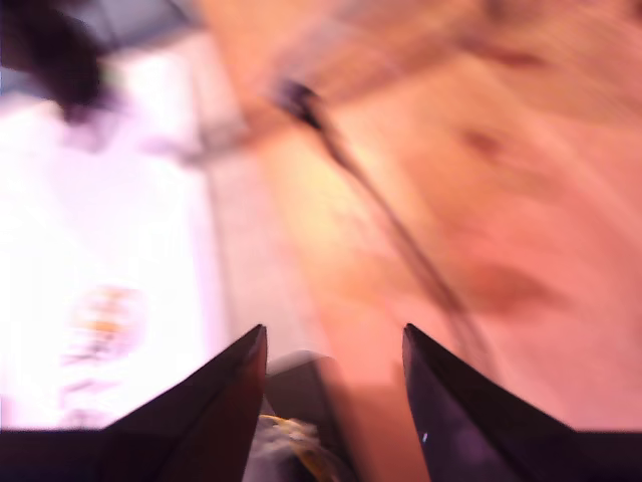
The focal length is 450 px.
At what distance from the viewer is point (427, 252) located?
265 millimetres

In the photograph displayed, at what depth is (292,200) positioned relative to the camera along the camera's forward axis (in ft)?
1.029

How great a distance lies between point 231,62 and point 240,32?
0.154 ft

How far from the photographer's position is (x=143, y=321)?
0.287 metres

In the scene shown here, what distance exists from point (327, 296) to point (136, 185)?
19.5 centimetres

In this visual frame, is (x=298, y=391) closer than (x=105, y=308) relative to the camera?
Yes

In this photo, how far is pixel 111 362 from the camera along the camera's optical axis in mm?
277

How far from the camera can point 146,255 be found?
0.317 metres

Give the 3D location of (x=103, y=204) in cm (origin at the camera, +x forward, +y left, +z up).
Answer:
(35.9, 17.6, 3.1)

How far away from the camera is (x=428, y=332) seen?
0.785 ft

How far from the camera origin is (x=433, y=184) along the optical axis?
0.291 meters

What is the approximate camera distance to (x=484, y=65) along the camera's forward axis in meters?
0.338

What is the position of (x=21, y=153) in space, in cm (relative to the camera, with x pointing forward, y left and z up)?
(42.7, 28.7, 8.5)

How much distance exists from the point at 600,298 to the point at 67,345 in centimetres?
31.1

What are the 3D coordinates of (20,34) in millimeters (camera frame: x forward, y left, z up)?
(303, 206, 140)

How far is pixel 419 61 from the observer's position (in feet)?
1.180

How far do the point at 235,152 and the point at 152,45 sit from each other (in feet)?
0.700

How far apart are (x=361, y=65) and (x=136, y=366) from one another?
0.923 ft

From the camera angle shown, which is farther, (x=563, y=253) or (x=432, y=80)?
(x=432, y=80)

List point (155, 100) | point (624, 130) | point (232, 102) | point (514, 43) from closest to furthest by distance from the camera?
point (624, 130) → point (514, 43) → point (232, 102) → point (155, 100)

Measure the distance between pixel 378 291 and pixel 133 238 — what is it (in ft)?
0.611

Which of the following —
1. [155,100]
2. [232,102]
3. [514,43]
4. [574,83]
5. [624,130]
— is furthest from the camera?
[155,100]

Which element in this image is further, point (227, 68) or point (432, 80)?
point (227, 68)
